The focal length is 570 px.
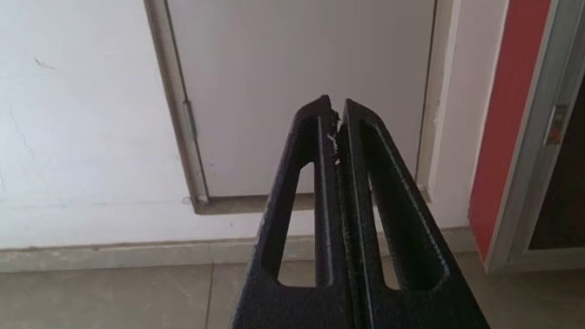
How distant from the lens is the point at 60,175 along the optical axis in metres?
1.298

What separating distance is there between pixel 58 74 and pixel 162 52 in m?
0.212

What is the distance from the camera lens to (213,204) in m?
1.395

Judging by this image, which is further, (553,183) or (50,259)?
(50,259)

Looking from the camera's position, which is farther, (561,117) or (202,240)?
(202,240)

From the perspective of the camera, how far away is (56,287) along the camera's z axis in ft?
4.823

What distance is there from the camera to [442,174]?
1.300m

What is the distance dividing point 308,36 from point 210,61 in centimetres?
20.2

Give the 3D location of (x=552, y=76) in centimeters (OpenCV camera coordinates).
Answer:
(41.4, -14.2, 90.9)

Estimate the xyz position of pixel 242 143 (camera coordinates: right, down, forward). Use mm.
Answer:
(-114, -50, 1276)

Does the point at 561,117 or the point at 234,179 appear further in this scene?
the point at 234,179

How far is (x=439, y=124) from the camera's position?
121.2cm

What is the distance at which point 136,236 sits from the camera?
1.450 metres

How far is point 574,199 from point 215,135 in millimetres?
747

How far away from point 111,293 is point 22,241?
27.0cm

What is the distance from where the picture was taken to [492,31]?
105.0cm

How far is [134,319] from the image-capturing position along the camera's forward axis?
1391mm

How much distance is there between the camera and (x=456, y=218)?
4.585ft

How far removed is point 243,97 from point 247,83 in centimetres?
3.6

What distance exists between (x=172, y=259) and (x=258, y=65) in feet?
2.018

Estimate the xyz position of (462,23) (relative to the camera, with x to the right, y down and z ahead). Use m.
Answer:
(0.312, -0.261, 1.041)
